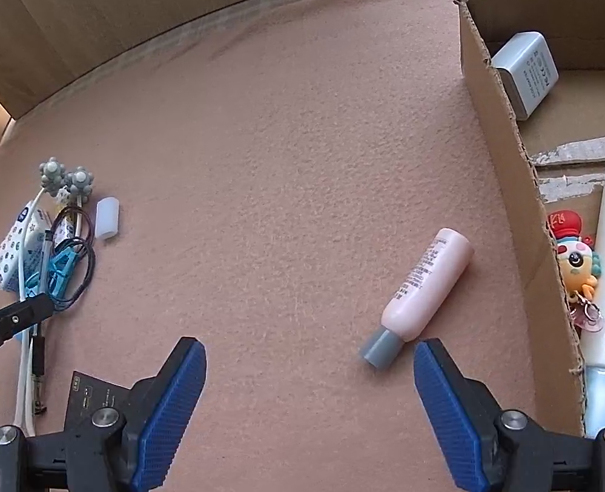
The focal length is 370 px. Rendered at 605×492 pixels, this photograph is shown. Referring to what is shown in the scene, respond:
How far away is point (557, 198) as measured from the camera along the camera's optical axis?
0.163m

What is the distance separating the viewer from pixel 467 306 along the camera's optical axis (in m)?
0.166

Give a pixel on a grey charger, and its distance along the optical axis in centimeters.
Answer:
(527, 71), 15.9 centimeters

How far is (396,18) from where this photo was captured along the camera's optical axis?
255mm

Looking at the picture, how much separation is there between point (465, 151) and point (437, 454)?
162mm

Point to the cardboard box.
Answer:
(506,165)

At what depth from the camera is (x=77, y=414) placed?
0.211 metres

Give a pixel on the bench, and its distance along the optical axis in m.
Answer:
(275,129), 0.245 m

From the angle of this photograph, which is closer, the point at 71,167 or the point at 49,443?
the point at 49,443

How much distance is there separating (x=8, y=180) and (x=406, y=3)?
1.665 feet

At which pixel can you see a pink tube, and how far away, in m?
[424,286], 0.158 m

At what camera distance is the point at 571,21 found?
0.156 meters

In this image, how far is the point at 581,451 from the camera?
0.060 m

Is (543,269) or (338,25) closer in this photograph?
(543,269)

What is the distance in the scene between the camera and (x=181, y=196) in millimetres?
250

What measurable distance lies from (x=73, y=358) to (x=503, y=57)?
13.44 inches

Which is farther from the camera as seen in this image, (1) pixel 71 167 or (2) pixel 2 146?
(2) pixel 2 146

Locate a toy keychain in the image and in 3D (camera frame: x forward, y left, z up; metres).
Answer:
(576, 262), at (0.128, -0.116, -0.007)

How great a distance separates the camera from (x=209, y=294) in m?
0.213

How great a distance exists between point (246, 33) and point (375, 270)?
0.258m

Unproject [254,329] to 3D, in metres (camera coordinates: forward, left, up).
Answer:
(0.197, 0.026, -0.045)

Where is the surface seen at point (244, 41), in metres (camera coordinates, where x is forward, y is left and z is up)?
(0.302, 0.054, 0.186)
